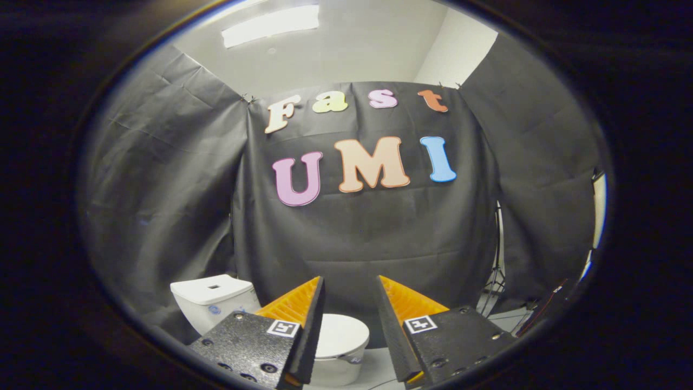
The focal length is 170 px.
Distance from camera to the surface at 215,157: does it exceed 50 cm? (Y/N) Y
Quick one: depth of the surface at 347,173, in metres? Somewhere near 0.866 m.
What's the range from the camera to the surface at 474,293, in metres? The depth is 0.678 m.
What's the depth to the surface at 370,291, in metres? I'd say 0.732 m.
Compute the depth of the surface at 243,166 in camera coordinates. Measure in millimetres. That's 936 mm.
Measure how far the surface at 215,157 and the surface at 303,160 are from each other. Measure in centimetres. They're about 57.4 cm apart.
